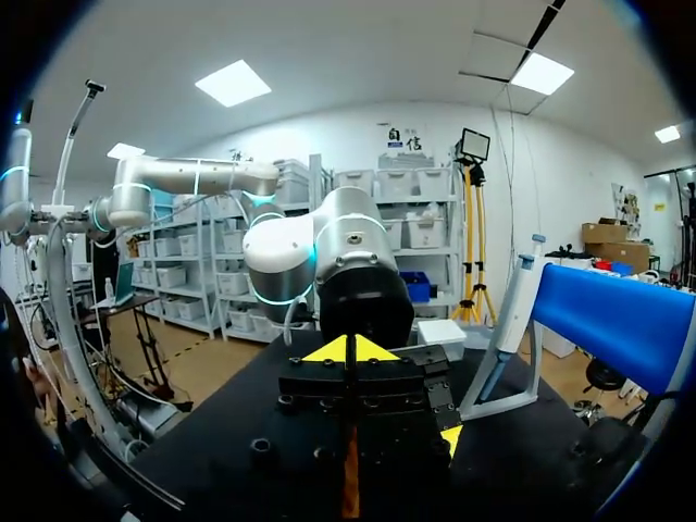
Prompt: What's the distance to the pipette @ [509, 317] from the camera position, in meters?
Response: 0.219

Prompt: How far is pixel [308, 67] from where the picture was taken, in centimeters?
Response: 154.9

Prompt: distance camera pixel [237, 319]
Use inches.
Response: 84.9

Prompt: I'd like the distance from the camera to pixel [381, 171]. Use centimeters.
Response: 177.9

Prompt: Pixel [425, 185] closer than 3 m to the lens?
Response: Yes.

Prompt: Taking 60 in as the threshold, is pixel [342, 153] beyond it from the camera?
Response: Yes.

